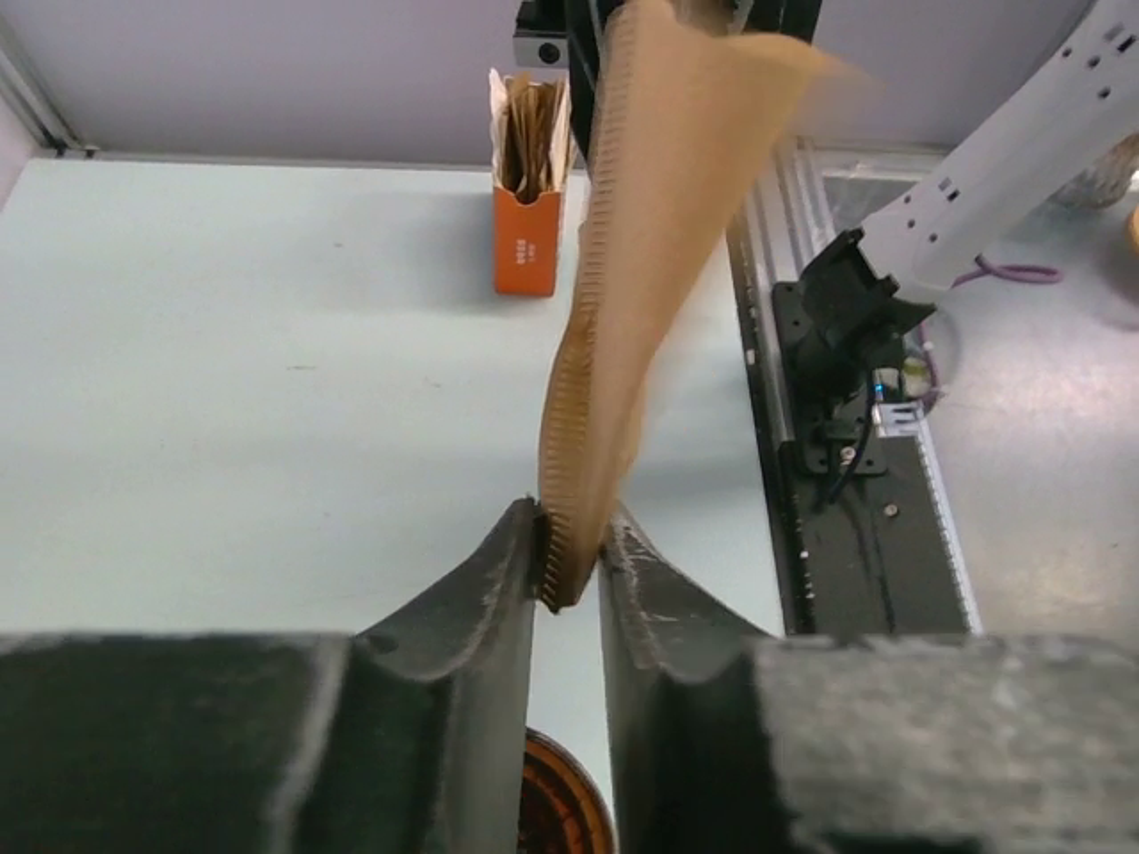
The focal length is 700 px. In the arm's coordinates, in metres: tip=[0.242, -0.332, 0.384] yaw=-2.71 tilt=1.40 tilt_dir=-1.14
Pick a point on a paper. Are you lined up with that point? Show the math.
Paper: at (650, 248)
Going straight down, the gripper lands at: (566, 515)
Gap right in the image ~ 0.014 m
Gap up in the image ~ 0.033 m
Image right, in the arm's axes = (cos(yaw), sin(yaw)) = (cos(-2.71), sin(-2.71)) = (-0.908, -0.418)
Image up, in the arm's axes = (-sin(yaw), cos(yaw)) = (0.418, -0.908)
Move = gap right * image right + gap up * image up = 0.014 * (-0.908, -0.418) + 0.033 * (0.418, -0.908) = (0.001, -0.036) m
Goal = tip + move = (0.242, -0.332) + (0.001, -0.036) = (0.243, -0.368) m
Distance to move = sqrt(0.001**2 + (-0.036)**2) = 0.036 m
Lined up (within 0.02 m)? 0.036 >= 0.02, so no
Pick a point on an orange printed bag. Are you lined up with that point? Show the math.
Orange printed bag: at (529, 210)
Going straight down, the gripper lands at: (566, 515)
Gap right in the image ~ -0.023 m
Gap up in the image ~ 0.364 m
Image right, in the arm's axes = (cos(yaw), sin(yaw)) = (cos(-2.71), sin(-2.71)) = (-0.908, -0.418)
Image up, in the arm's axes = (-sin(yaw), cos(yaw)) = (0.418, -0.908)
Move = gap right * image right + gap up * image up = -0.023 * (-0.908, -0.418) + 0.364 * (0.418, -0.908) = (0.173, -0.321) m
Goal = tip + move = (0.242, -0.332) + (0.173, -0.321) = (0.415, -0.653) m
Distance to move = sqrt(0.173**2 + (-0.321)**2) = 0.365 m
Lined up (within 0.02 m)? 0.365 >= 0.02, so no
